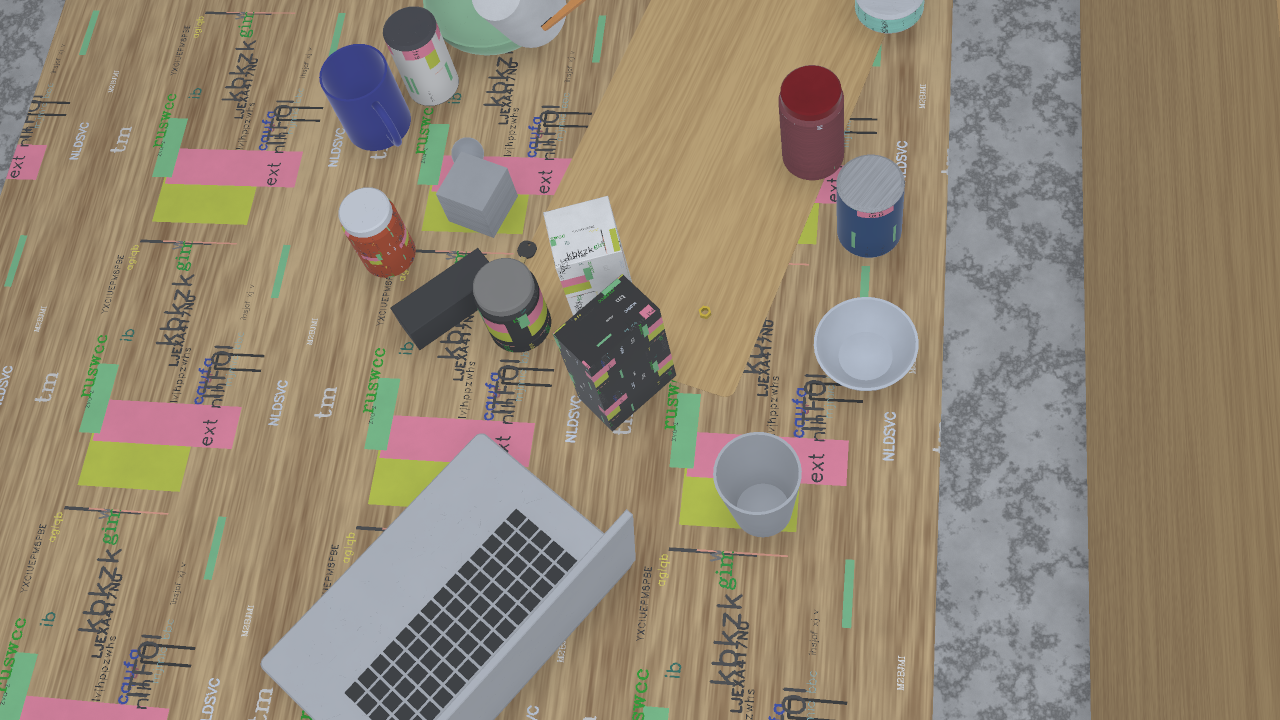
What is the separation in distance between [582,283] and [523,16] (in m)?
0.294

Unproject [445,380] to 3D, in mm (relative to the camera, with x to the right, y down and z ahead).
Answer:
(-224, 24, 1692)

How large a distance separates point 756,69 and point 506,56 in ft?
1.053

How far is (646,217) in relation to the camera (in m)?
1.749

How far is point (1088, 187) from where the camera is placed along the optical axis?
2359mm

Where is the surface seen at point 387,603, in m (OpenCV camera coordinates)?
(-0.270, 0.261, 1.574)

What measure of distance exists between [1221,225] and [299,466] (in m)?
1.011

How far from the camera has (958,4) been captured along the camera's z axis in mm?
2615

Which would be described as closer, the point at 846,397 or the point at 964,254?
the point at 846,397

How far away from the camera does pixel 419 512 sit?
1.614 meters

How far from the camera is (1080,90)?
2508mm

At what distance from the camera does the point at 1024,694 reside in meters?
2.098

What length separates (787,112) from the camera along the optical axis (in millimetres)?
1638

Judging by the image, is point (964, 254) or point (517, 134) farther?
point (964, 254)

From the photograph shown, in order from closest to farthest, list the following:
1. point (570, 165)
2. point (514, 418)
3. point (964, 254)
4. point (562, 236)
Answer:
point (562, 236)
point (514, 418)
point (570, 165)
point (964, 254)

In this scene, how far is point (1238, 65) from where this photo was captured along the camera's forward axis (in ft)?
4.505

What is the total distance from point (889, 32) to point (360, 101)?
2.130 feet
